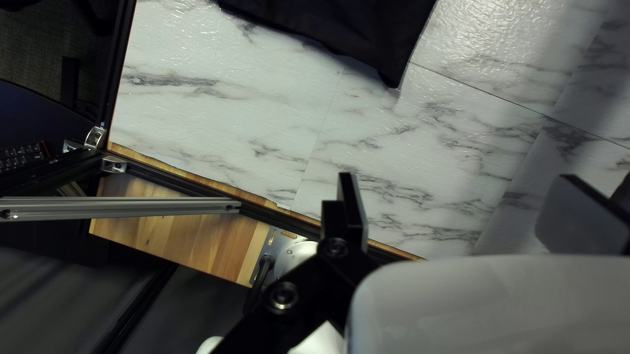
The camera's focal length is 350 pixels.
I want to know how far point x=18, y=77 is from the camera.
approx. 55.4 inches
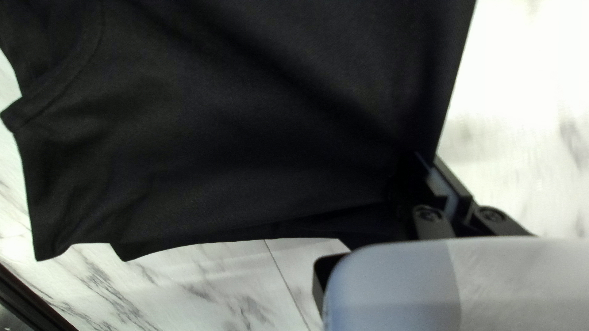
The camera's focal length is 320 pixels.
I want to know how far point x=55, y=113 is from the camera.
approx. 7.6 inches
